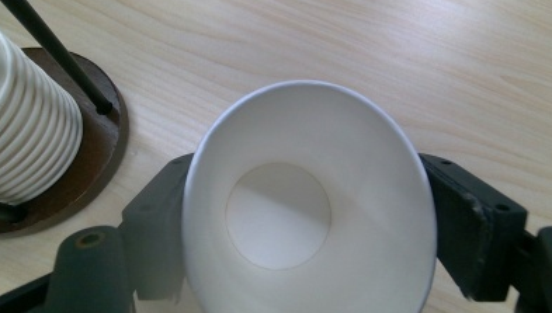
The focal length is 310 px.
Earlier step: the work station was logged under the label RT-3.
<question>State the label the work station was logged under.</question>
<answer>The work station was logged under the label RT-3.</answer>
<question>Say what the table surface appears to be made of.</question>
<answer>It looks like light wood or a wood-grain finish.</answer>
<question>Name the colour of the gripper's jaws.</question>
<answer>Black or dark grey</answer>
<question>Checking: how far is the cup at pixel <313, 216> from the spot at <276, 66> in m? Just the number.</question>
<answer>0.099</answer>
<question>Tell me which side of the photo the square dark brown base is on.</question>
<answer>The left, but the base is rounded, not square.</answer>
